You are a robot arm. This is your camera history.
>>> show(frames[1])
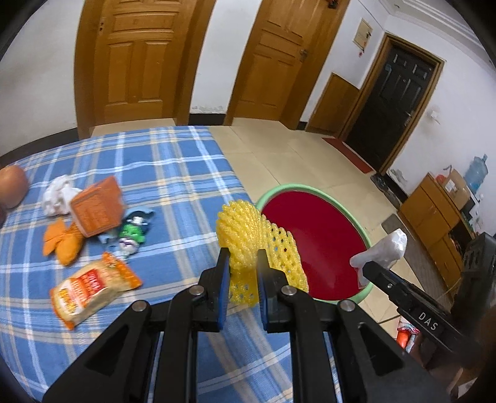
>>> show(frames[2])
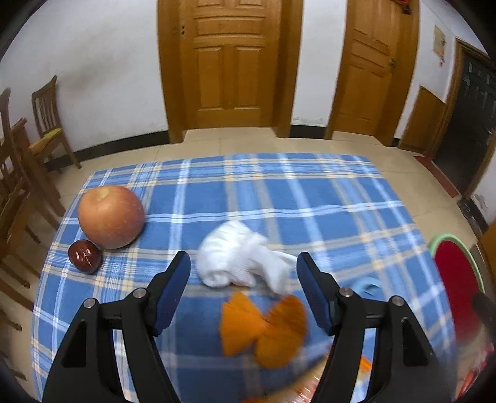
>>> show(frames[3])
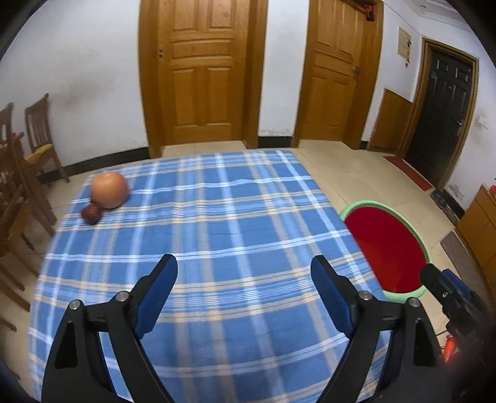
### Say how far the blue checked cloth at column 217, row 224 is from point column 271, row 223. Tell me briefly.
8.3 cm

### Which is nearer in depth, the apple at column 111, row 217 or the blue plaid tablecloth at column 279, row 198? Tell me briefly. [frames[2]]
The apple is closest.

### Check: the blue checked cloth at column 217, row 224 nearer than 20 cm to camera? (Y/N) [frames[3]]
N

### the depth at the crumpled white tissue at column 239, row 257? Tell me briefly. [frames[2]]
Around 13.8 cm.

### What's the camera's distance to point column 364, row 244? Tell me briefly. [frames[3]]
43.0 cm.

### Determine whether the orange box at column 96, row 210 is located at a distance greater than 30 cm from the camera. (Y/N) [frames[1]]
N

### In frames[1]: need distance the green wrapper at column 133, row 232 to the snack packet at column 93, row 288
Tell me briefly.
Straight line: 7.5 cm.

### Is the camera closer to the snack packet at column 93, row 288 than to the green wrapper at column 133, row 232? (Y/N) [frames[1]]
Y

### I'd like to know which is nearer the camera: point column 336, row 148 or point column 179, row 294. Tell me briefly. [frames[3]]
Closer: point column 179, row 294

